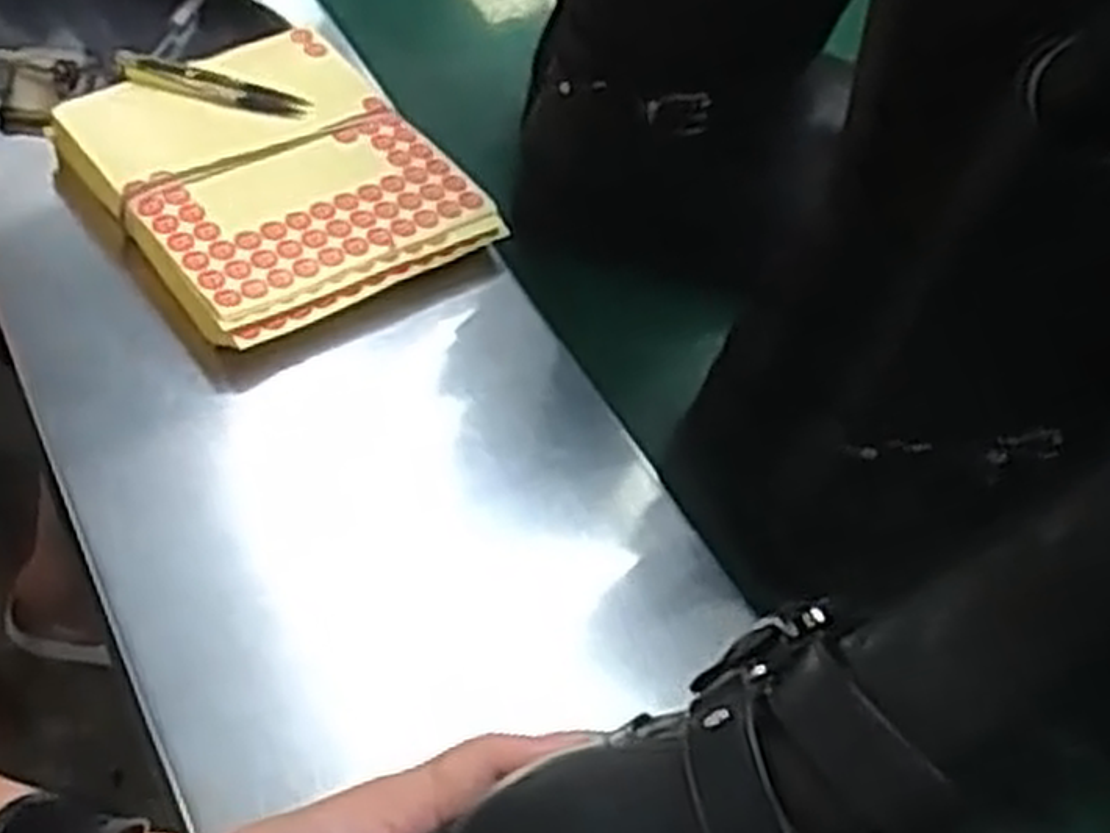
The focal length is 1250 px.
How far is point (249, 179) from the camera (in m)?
0.611
